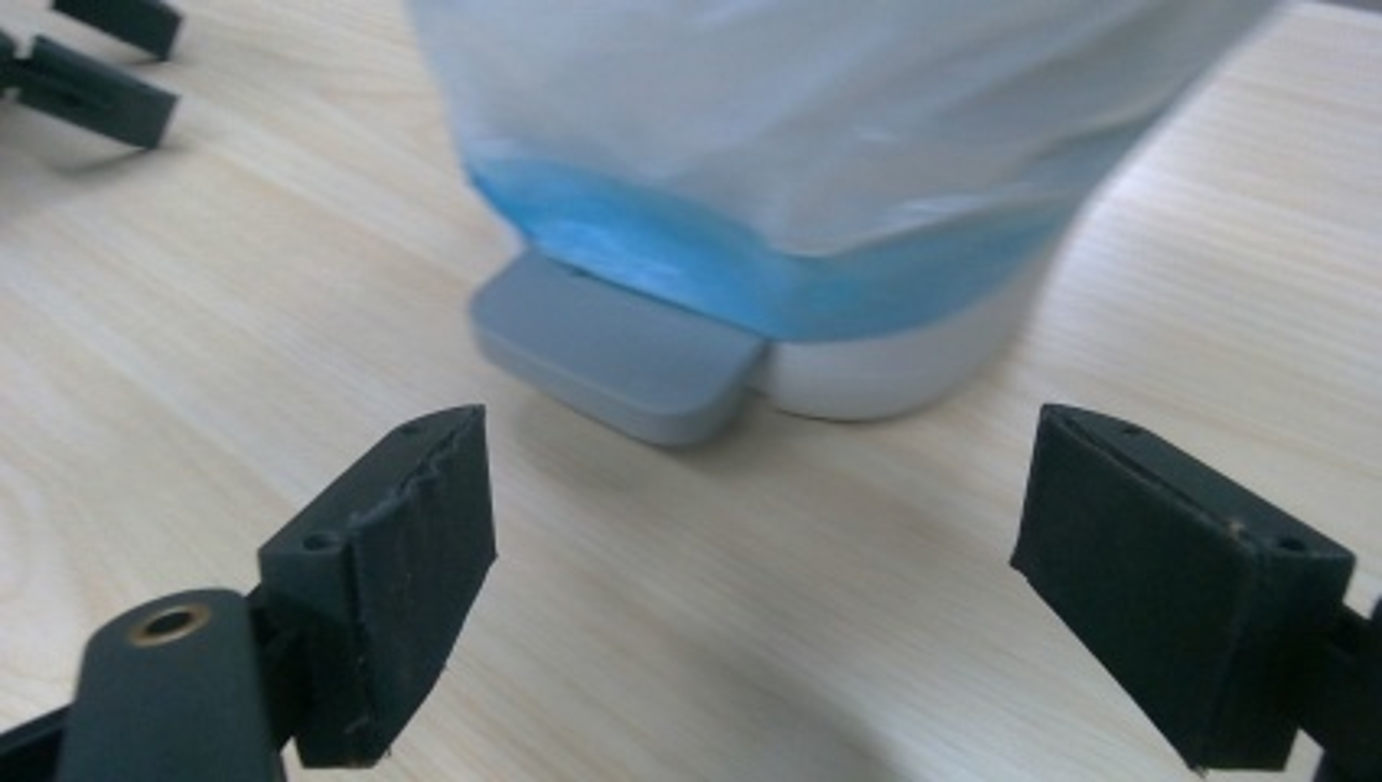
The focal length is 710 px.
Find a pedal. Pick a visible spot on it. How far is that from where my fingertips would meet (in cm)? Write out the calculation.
Where the fingertips would meet: at (745, 432), depth ≈ 11.2 cm
Pedal: at (620, 350), depth ≈ 16.0 cm
Ahead = object depth - fingertip depth = 16.0 - 11.2 = 4.8 cm
Right of the fingertips ≈ -2.4 cm
Down from the fingertips ≈ -1.6 cm
Straight-line distance = √(ahead² + right² + down²) = √(4.8² + (-2.4)² + (-1.6)²) = 5.6 cm
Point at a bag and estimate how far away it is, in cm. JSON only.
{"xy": [816, 112], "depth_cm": 11.8}
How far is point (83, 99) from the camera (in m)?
0.244
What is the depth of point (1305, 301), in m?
0.218
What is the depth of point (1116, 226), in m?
0.241
